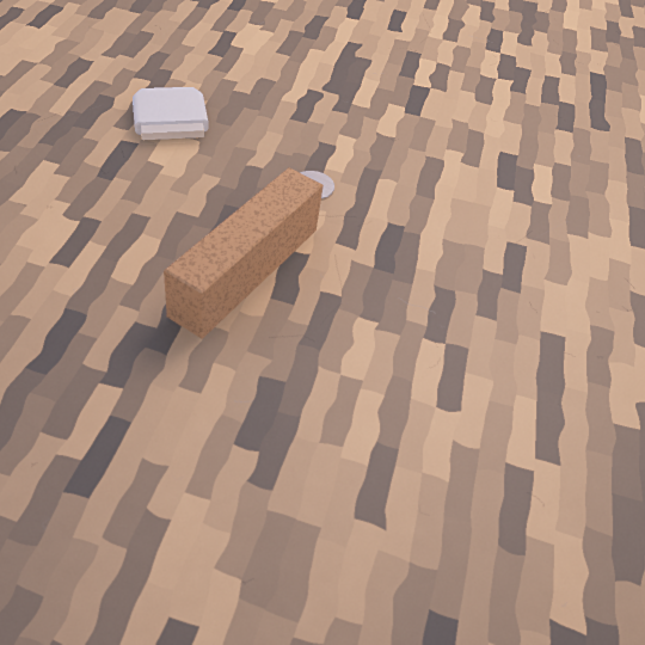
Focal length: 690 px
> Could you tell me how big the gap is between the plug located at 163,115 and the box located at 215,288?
~7.1 cm
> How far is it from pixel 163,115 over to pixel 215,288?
~14.4 cm
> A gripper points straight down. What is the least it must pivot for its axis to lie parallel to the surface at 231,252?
~90 degrees
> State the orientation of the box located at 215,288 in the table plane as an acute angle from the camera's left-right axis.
~57 degrees
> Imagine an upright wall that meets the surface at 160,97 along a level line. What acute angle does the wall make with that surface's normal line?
~1 degree
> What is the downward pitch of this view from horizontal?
~49 degrees
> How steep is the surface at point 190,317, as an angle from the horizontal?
~90 degrees
